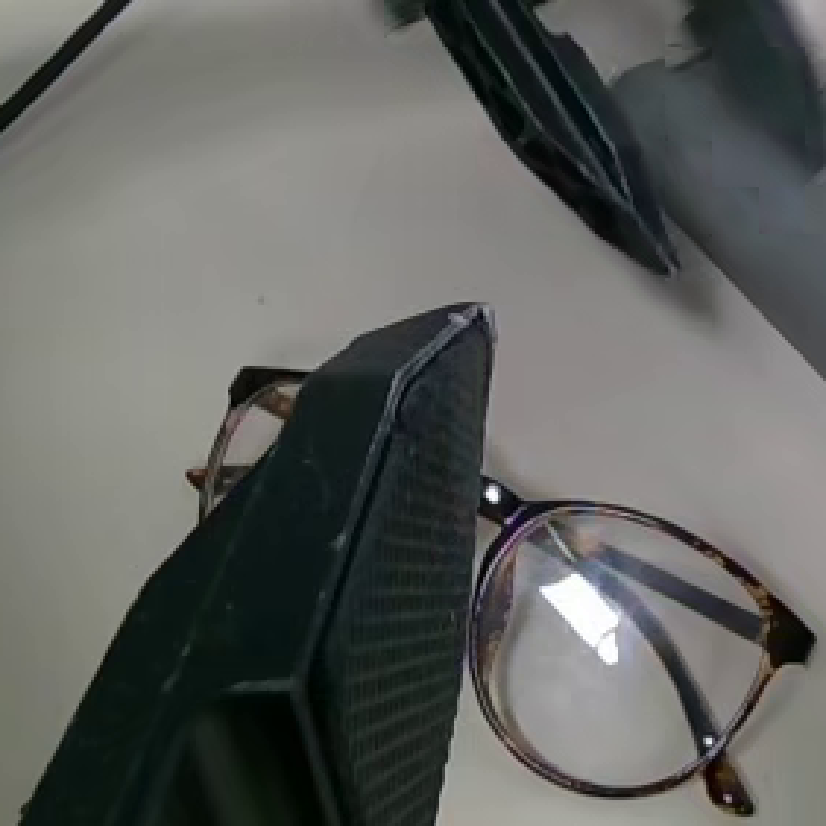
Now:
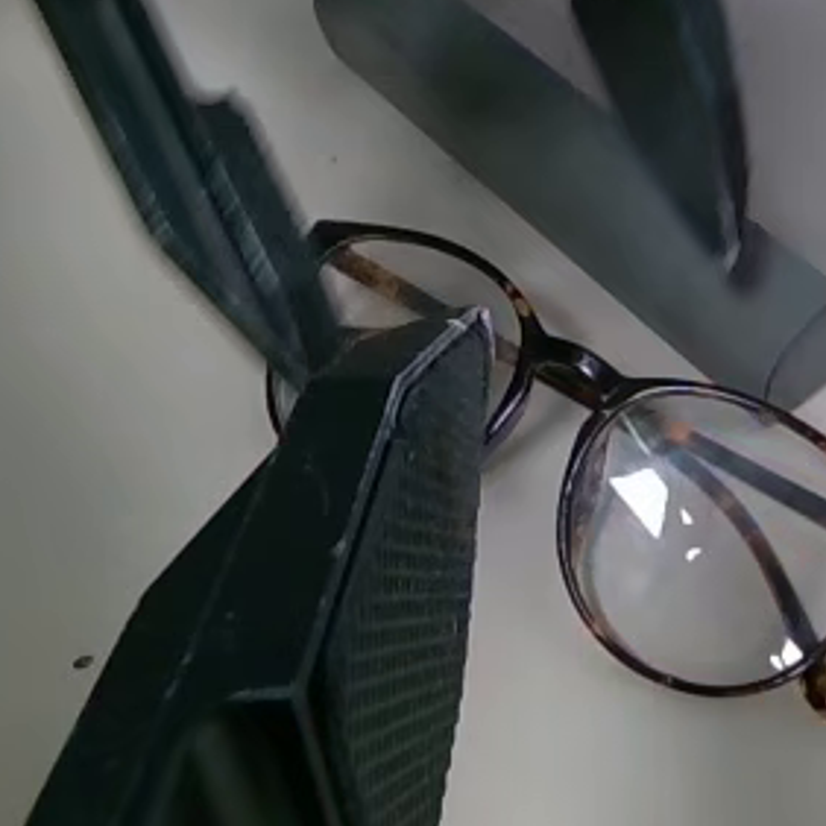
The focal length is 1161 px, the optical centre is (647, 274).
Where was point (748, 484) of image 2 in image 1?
[654, 590]
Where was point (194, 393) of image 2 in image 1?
[135, 539]
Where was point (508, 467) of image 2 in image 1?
hidden
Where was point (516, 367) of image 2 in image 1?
hidden
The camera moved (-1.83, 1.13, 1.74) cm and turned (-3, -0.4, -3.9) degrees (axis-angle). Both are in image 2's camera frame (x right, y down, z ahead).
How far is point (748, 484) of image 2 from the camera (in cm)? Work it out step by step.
In image 1: (654, 590)
Lens distortion: small
With the camera's turn undone = (654, 590) rotated by (3, 0.4, 3.9) degrees = (643, 526)
Disparity in x = 643 − 748 = -105 px
Pixels from centre = 643 − 647 = -4 px
Depth = (focal length × move right − pixels from centre × move ahead) ÷ disparity = (1161 × (-1.83) − (-4) × 1.74) ÷ (-105) = (-2124.63 − (-6.96)) ÷ (-105) = -2117.67 ÷ (-105) = 20.2 cm
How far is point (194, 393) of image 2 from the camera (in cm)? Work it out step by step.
In image 1: (135, 539)
Lens distortion: small
With the camera's turn undone = (135, 539) rotated by (3, 0.4, 3.9) degrees = (135, 441)
Disparity in x = 135 − 194 = -59 px
Pixels from centre = 135 − 647 = -512 px
Depth = (focal length × move right − pixels from centre × move ahead) ÷ disparity = (1161 × (-1.83) − (-512) × 1.74) ÷ (-59) = (-2124.63 − (-890.88)) ÷ (-59) = -1233.75 ÷ (-59) = 20.9 cm
